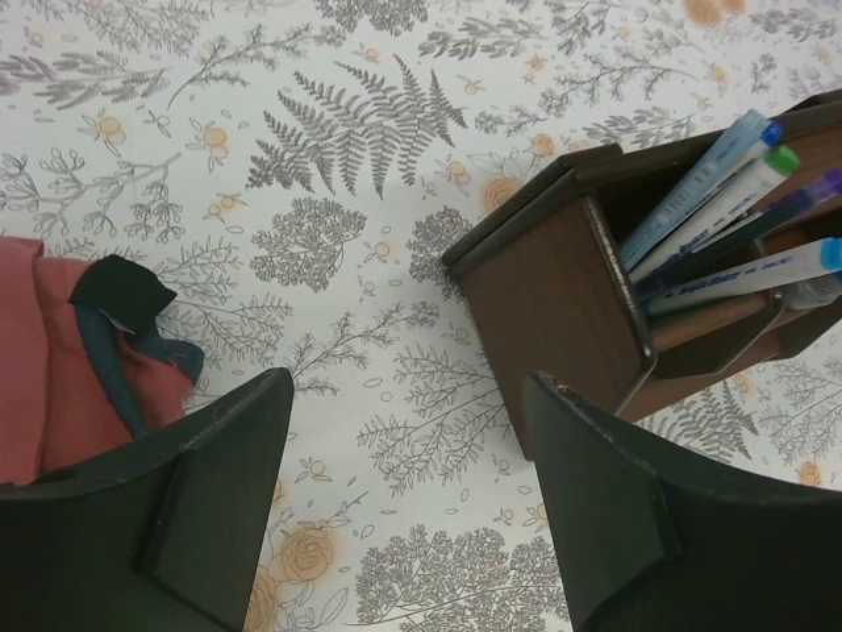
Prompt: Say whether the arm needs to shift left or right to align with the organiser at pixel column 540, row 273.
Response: right

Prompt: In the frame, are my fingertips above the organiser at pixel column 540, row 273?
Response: No.

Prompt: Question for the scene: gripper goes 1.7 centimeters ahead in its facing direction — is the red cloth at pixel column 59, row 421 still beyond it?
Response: Yes.

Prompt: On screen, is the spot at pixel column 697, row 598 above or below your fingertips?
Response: Below.

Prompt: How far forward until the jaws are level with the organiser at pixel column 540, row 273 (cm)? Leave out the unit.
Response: 8.9

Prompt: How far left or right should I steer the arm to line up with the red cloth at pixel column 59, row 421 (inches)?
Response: left by 6.3

